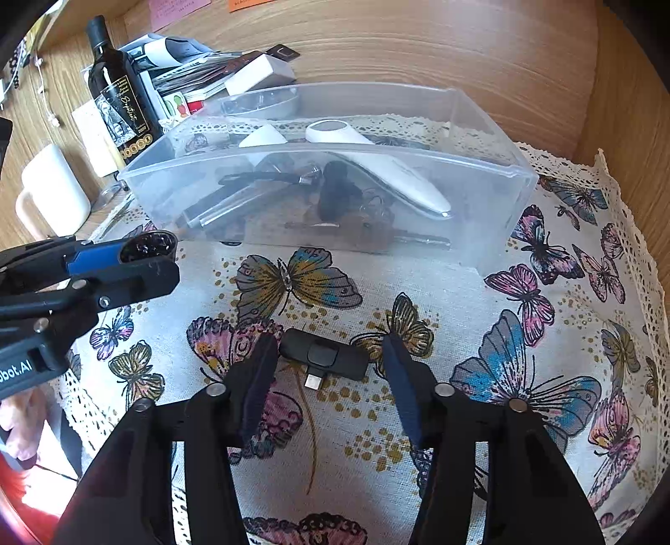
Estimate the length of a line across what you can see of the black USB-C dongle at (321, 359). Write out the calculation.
True size ≈ 2.5 cm
Edges: (314, 389), (328, 338)
Apparent size = √((328 - 314)² + (389 - 338)²) = 53 px
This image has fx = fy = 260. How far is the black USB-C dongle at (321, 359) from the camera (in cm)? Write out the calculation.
Depth = focal length · true size / apparent size = 260 · 2.5 / 53 = 12.3 cm
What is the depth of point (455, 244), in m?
0.134
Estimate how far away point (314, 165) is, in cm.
11.0
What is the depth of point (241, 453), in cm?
9.5
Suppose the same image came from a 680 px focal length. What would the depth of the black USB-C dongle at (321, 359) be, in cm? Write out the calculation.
Depth = focal length · true size / apparent size = 680 · 2.5 / 53 = 32.1 cm
